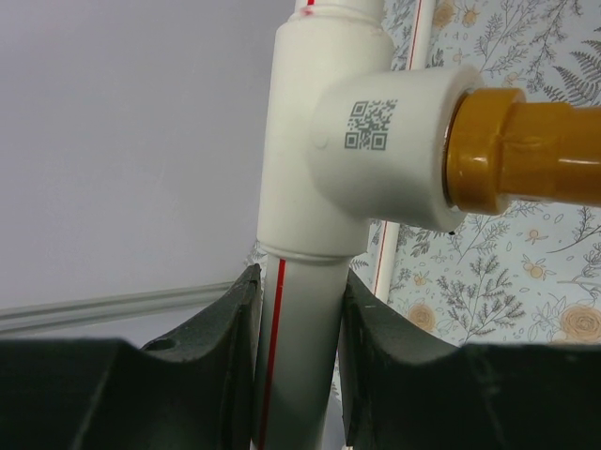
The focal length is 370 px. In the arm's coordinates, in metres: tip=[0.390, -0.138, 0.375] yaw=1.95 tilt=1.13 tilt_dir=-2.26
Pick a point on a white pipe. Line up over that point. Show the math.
White pipe: at (389, 230)
Spot straight below the gripper: (538, 253)
Gap right in the image ≈ -0.187 m
Gap up in the image ≈ 0.033 m
Image right, in the arm's axes = (cos(yaw), sin(yaw)) = (cos(1.95), sin(1.95)) = (-0.370, 0.929)
Image up, in the arm's axes = (-sin(yaw), cos(yaw)) = (-0.929, -0.370)
Move = gap right × image right + gap up × image up = -0.187 × (-0.370, 0.929) + 0.033 × (-0.929, -0.370) = (0.039, -0.186) m
Target = tip + move = (0.390, -0.138) + (0.039, -0.186) = (0.429, -0.324) m
Distance to move = √(0.039² + (-0.186)²) = 0.190 m
Lined up to begin with (within 0.02 m)? 0.190 ≥ 0.02, so no
